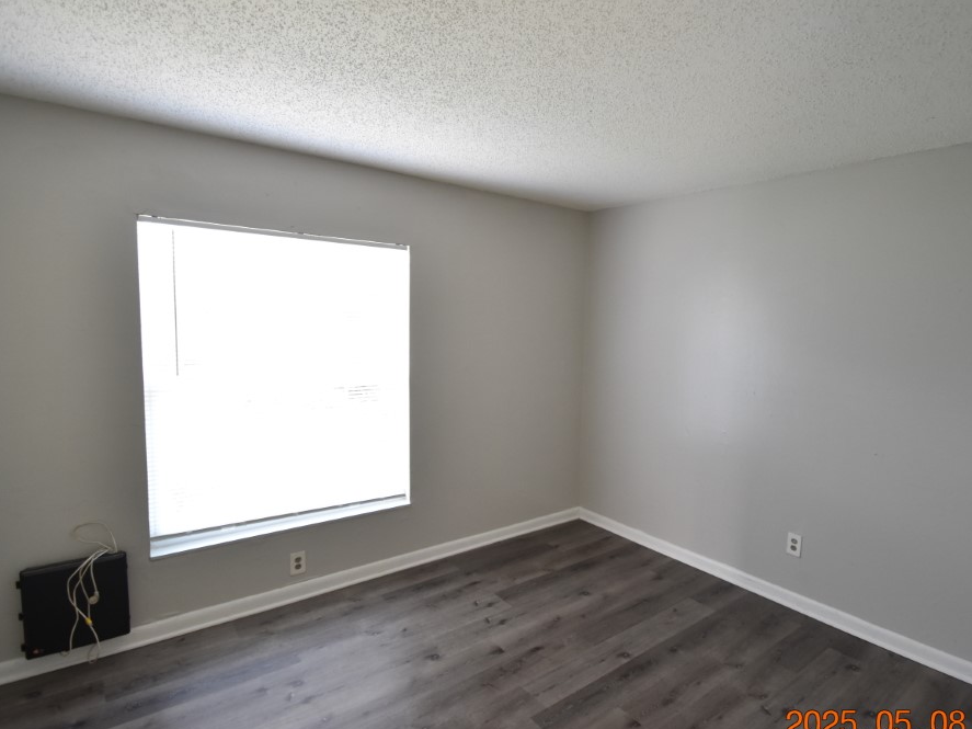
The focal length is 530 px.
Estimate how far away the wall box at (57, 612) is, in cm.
226.8
